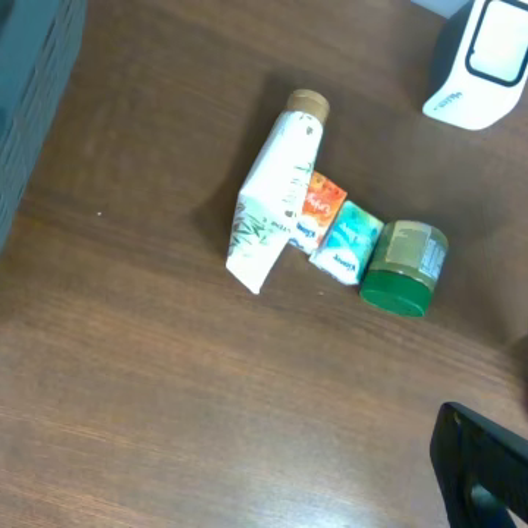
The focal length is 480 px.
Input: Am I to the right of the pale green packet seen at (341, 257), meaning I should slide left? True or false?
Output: False
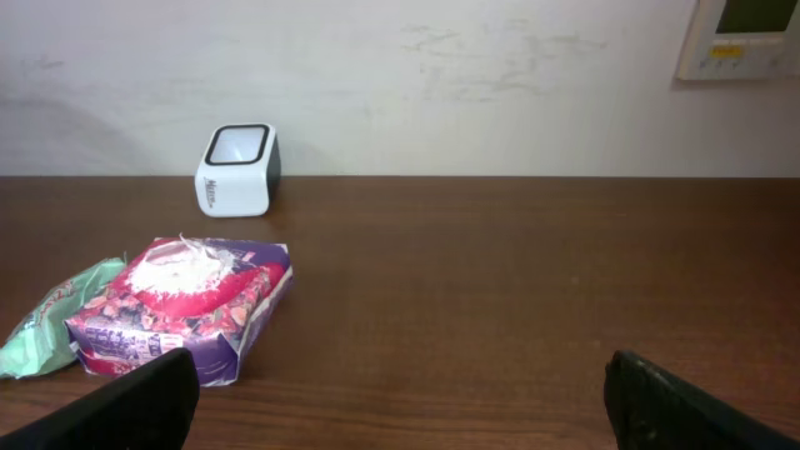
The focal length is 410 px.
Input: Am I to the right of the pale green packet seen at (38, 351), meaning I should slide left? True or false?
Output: True
